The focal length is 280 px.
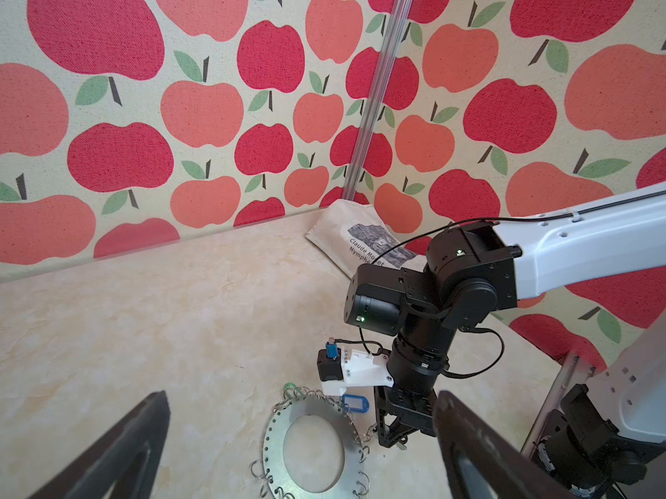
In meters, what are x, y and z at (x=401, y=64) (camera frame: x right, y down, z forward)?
(0.195, -0.509, 0.840)

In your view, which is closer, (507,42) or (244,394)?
(244,394)

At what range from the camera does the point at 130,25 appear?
0.435 meters

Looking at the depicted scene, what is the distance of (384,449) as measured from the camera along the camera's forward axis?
0.430 metres

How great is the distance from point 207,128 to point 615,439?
825 millimetres

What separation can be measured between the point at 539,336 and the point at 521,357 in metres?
0.142

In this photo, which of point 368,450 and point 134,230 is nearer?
point 368,450

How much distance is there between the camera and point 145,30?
45.3 cm

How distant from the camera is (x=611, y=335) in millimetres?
668

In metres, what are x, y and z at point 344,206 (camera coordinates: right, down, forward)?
(0.027, -0.115, 0.796)

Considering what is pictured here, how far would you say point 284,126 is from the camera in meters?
0.753

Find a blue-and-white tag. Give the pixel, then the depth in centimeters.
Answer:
[355,404], 46.7 centimeters

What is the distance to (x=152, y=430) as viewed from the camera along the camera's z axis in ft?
0.262

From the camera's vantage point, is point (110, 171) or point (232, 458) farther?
point (110, 171)

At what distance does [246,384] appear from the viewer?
0.439m

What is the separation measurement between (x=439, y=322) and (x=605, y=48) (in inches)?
24.45

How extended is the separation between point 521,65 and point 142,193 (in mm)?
873

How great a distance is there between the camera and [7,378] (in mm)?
344
